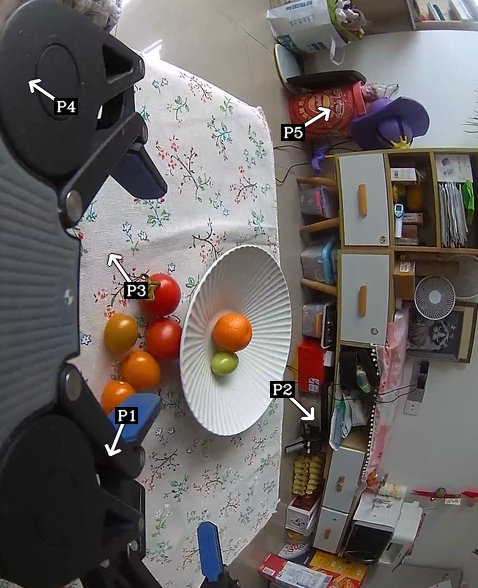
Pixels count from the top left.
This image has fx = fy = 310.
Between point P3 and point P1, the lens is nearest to point P1.
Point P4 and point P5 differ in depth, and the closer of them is point P4.
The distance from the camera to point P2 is one thousand three hundred sixty-eight millimetres.
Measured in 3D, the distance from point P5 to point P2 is one thousand four hundred nine millimetres.
